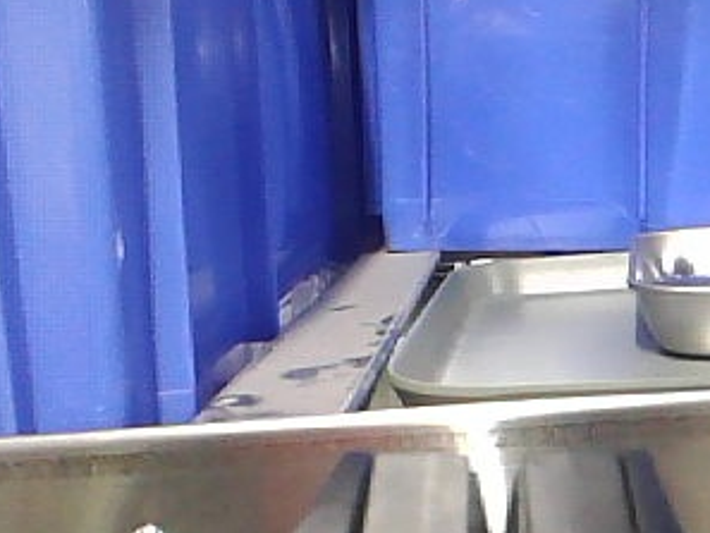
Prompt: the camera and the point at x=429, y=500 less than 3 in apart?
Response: nope

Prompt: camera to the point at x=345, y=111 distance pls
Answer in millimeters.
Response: 553 mm

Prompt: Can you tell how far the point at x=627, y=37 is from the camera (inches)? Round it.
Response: 21 in

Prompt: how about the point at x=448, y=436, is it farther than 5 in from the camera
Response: yep

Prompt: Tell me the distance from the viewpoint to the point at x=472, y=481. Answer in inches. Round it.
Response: 4 in

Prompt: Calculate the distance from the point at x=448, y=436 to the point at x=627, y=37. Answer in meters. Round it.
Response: 0.31 m

